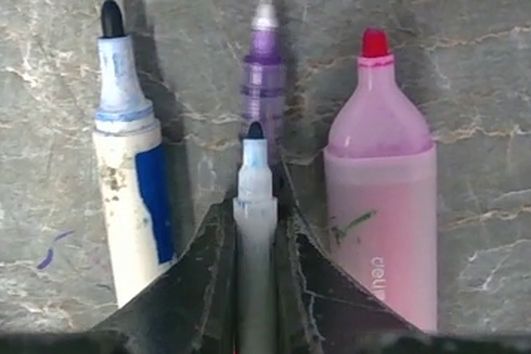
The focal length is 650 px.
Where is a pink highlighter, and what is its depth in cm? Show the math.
Position in the image: (378, 195)
Opposite edges: (326, 181), (436, 180)
Size in pixels = √((436 - 326)² + (181 - 180)²) = 110 px
True size ≈ 2.4 cm
Depth = focal length · true size / size in pixels = 650 · 2.4 / 110 = 14.2 cm
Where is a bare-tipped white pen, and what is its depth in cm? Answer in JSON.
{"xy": [253, 183], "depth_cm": 13.3}
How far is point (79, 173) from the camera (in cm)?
15.3
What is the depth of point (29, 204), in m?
0.16
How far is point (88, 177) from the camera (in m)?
0.15
